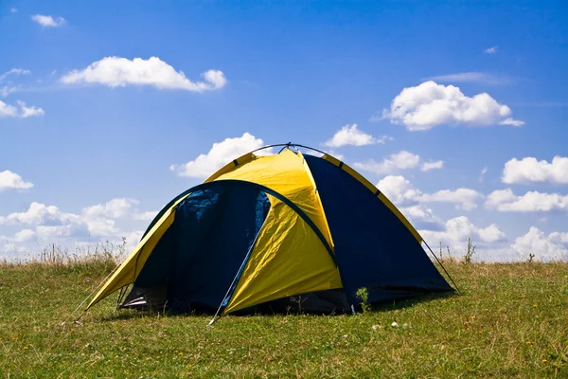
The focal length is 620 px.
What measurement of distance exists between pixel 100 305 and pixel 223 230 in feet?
11.4

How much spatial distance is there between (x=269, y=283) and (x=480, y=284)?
4944 millimetres

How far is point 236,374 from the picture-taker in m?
6.50

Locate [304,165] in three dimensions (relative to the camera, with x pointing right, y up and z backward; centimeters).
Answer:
(40, 47, -1209)

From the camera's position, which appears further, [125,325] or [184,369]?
[125,325]

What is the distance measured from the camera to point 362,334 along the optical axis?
332 inches

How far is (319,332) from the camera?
899 centimetres

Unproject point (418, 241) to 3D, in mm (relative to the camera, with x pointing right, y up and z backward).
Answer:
(2820, -1078, -12953)

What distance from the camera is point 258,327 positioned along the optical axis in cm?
938

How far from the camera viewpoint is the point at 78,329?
9.80m

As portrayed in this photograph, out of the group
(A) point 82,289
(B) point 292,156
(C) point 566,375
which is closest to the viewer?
(C) point 566,375

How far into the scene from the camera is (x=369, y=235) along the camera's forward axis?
39.2ft

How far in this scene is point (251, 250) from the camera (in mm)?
10695

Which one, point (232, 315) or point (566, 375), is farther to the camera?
point (232, 315)

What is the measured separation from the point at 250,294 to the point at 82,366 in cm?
382

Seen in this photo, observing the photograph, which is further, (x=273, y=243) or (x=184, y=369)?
(x=273, y=243)

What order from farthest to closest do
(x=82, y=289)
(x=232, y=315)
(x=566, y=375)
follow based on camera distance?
(x=82, y=289)
(x=232, y=315)
(x=566, y=375)

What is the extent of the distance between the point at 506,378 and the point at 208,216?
6.77 m

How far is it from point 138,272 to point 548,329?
732cm

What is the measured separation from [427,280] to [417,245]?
31.2 inches

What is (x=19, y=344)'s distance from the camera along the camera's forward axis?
8.72 meters

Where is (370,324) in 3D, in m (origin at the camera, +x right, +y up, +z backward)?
(1.30, -2.03, -9.32)

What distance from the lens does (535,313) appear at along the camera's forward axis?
8.70 m
